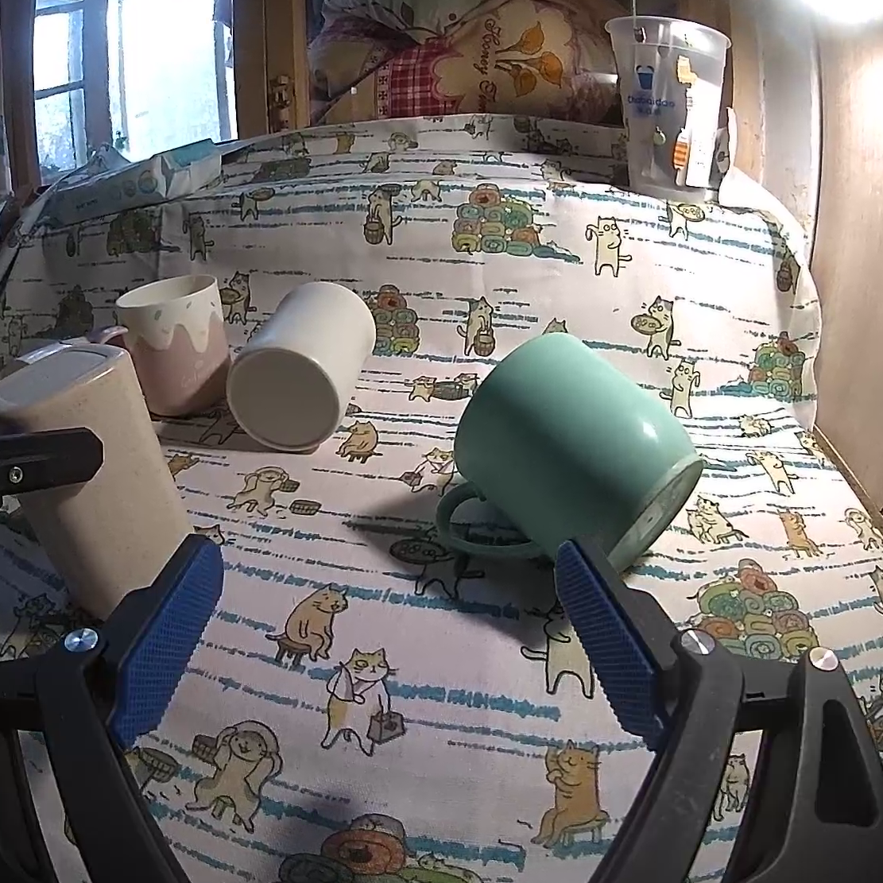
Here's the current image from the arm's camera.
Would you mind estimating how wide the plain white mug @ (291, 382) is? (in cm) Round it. 7 centimetres
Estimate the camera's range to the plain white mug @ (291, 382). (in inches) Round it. 11 inches
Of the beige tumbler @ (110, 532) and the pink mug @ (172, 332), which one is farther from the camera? the pink mug
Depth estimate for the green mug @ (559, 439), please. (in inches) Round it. 7 inches
